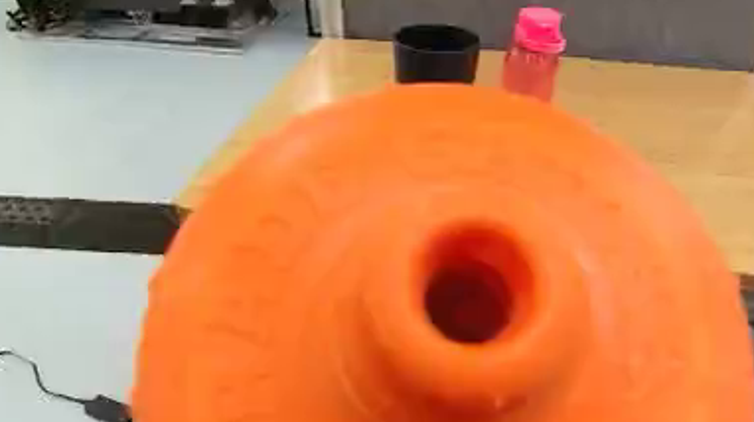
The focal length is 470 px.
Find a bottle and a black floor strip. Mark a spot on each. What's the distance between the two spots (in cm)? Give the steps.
Bottle: at (539, 44), depth ≈ 53.8 cm
Black floor strip: at (74, 221), depth ≈ 166.3 cm
Gap in the image plane ≈ 136.2 cm
Depth gap = 166.3 − 53.8 = 112.5 cm
Distance = √(gap in the image plane² + depth gap²) = √(136.2² + 112.5²) = 176.7 cm
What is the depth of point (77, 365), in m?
1.232
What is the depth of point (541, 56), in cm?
54.5
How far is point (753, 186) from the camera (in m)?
0.613
